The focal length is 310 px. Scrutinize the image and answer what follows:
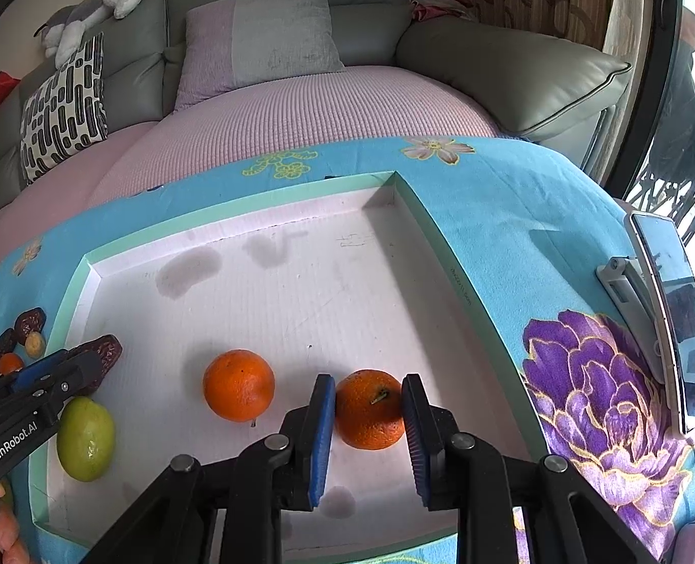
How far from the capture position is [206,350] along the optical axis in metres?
0.17

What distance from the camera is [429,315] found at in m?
0.17

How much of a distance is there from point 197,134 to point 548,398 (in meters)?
0.54

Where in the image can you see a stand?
(634, 300)

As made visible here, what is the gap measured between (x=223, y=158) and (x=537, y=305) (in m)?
0.38

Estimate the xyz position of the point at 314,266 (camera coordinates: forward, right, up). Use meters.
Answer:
(0.206, -0.022, 0.010)

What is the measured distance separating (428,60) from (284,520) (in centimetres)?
79.0

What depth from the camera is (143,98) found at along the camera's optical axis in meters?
0.66

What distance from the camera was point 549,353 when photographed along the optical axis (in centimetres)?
14.6

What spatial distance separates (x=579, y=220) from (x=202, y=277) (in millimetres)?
321

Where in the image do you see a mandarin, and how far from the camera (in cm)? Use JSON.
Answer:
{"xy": [370, 409], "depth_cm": 11.4}

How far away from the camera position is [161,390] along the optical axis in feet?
0.50

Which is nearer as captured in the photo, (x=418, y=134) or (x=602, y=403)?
(x=602, y=403)

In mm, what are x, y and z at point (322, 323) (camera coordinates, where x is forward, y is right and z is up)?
(176, -14, -23)

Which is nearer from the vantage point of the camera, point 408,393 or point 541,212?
point 408,393

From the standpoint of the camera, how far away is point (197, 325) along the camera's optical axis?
18.2 cm

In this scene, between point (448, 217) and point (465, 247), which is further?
point (448, 217)

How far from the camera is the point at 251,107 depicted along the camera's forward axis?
0.45 metres

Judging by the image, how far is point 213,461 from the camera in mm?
127
